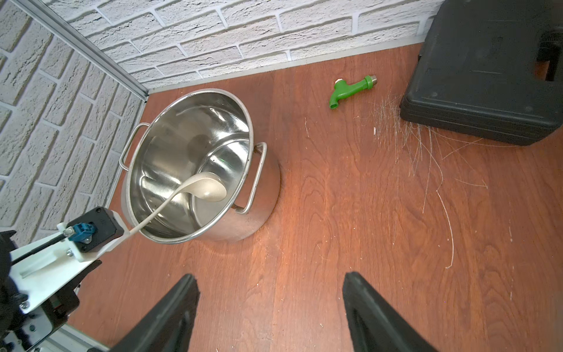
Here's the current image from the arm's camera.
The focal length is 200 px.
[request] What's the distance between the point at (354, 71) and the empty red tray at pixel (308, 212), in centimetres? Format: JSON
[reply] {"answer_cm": null}
[request] Of the point at (431, 154) and the point at (230, 165), which has the smaller depth? Format: JSON
[reply] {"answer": "point at (431, 154)"}
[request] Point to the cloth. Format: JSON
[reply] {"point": null}
[request] Can you see the pot? Format: JSON
[reply] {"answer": true}
